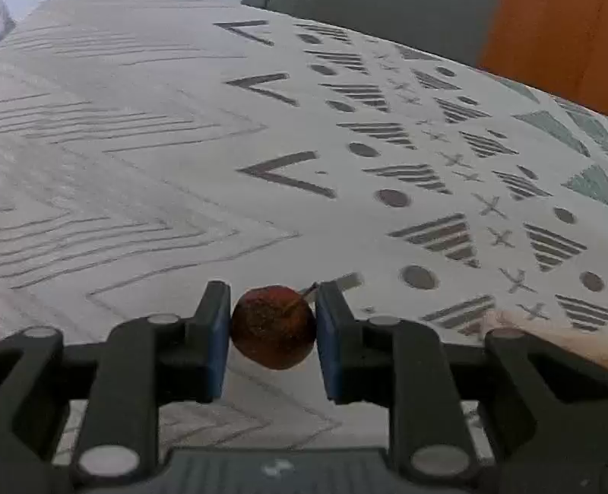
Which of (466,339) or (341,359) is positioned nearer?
(341,359)

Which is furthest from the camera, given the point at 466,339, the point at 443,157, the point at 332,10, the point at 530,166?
the point at 332,10

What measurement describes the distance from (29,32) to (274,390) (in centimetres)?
26.4

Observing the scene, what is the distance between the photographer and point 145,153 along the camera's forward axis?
251 mm

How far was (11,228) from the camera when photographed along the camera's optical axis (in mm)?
192

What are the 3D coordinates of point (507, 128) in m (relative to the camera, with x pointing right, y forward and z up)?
(0.158, 0.412, 0.088)

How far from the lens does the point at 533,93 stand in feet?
1.660

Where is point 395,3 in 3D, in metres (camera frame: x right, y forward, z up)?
(0.294, 1.636, 0.752)

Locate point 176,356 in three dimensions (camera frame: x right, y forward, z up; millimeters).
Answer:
(-23, 100, -20)

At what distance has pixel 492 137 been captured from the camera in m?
0.390

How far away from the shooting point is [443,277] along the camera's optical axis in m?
0.260

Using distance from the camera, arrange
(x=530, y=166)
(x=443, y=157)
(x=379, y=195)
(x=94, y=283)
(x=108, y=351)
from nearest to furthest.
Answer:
1. (x=108, y=351)
2. (x=94, y=283)
3. (x=379, y=195)
4. (x=443, y=157)
5. (x=530, y=166)

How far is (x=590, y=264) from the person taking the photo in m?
0.312

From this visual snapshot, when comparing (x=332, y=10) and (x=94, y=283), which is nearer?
(x=94, y=283)

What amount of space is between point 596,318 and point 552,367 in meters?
0.223

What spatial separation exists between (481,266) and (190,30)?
247 mm

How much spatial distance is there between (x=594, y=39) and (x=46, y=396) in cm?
92.8

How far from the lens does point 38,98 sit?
0.254 m

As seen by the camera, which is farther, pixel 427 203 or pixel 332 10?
pixel 332 10

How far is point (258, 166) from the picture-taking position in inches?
10.74

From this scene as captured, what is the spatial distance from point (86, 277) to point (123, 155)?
0.077 meters

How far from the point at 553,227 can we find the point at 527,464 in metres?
0.289

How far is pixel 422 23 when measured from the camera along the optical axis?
169.2cm
